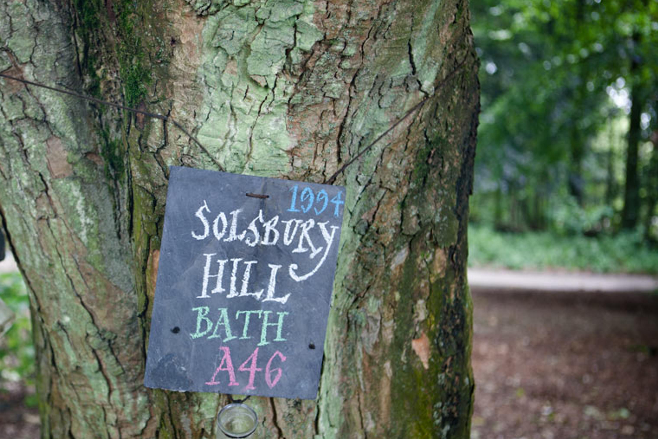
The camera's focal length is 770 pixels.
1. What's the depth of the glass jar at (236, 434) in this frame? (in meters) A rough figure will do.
approx. 1.08 metres
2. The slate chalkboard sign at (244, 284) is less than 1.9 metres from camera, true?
yes
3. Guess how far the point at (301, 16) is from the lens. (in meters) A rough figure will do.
approx. 1.03 metres
